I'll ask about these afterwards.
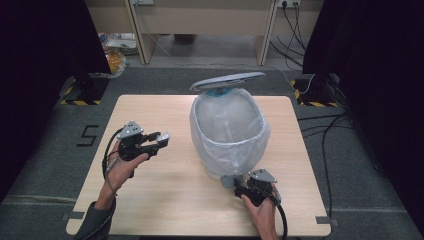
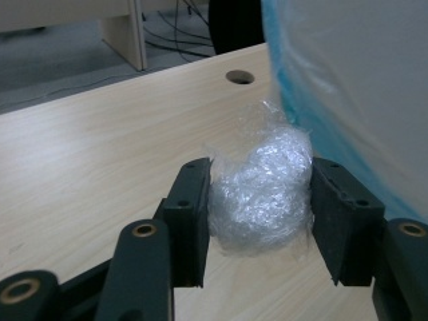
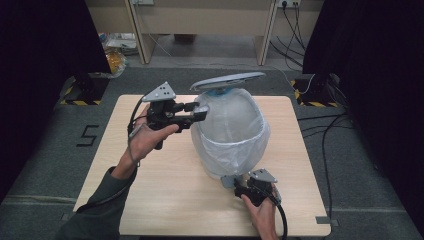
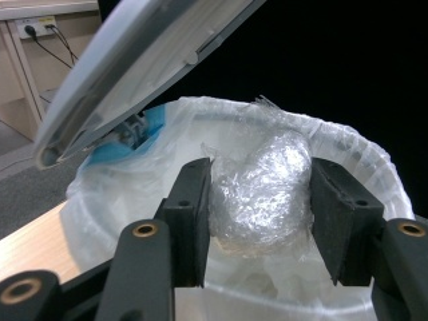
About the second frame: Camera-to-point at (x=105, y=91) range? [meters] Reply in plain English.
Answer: Along the camera's viewing axis, the point at (x=105, y=91) is 0.43 m out.
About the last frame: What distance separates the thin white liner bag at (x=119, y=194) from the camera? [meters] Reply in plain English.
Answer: The distance between the camera and the thin white liner bag at (x=119, y=194) comes out to 0.21 m.
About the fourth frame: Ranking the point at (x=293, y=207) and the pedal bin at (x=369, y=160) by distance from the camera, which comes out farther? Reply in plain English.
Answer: Looking at the point at (x=293, y=207) and the pedal bin at (x=369, y=160), the one further back is the pedal bin at (x=369, y=160).
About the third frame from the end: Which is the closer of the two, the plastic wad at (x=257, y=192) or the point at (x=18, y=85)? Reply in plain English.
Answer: Measured from the camera, the closer of the plastic wad at (x=257, y=192) and the point at (x=18, y=85) is the plastic wad at (x=257, y=192).
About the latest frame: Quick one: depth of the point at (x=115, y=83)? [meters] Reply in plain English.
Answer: Along the camera's viewing axis, the point at (x=115, y=83) is 0.10 m out.
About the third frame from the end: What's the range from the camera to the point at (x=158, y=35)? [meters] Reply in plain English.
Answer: The camera sees the point at (x=158, y=35) at a depth of 2.04 m.
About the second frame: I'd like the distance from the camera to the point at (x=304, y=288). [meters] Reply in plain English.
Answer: The depth of the point at (x=304, y=288) is 0.24 m.
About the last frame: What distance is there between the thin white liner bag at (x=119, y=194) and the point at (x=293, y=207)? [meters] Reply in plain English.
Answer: The distance separating the thin white liner bag at (x=119, y=194) and the point at (x=293, y=207) is roughly 0.14 m.
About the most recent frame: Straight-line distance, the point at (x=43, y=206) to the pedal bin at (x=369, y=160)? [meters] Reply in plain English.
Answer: Measured point to point, the point at (x=43, y=206) and the pedal bin at (x=369, y=160) are 1.43 m apart.
